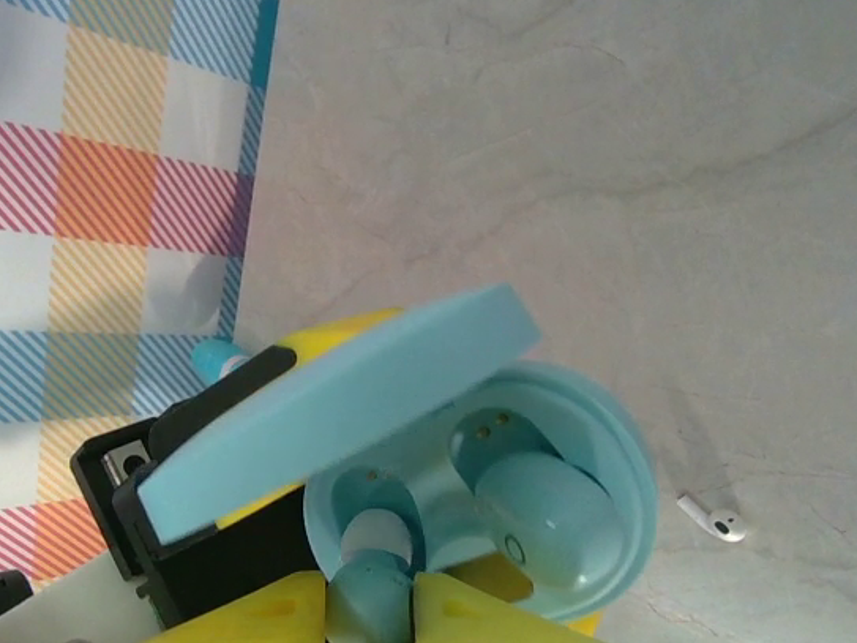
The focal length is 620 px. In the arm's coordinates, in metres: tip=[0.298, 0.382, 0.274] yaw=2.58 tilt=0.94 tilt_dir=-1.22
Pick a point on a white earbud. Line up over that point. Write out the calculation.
White earbud: at (722, 522)
Going straight down, the gripper lands at: (809, 472)
Offset right in the picture ≈ -0.032 m
Offset up in the picture ≈ -0.024 m
Picture right, in the arm's axes = (cos(yaw), sin(yaw)) = (cos(2.58), sin(2.58)) = (-0.846, 0.533)
Picture up, in the arm's axes = (-sin(yaw), cos(yaw)) = (-0.533, -0.846)
Move = offset right · picture right + offset up · picture up = -0.032 · (-0.846, 0.533) + (-0.024) · (-0.533, -0.846) = (0.040, 0.003) m
Target = tip + move = (0.298, 0.382) + (0.040, 0.003) = (0.338, 0.385) m
Length of the move = √(0.040² + 0.003²) = 0.040 m
Lined up already (within 0.02 m)? 0.040 ≥ 0.02, so no
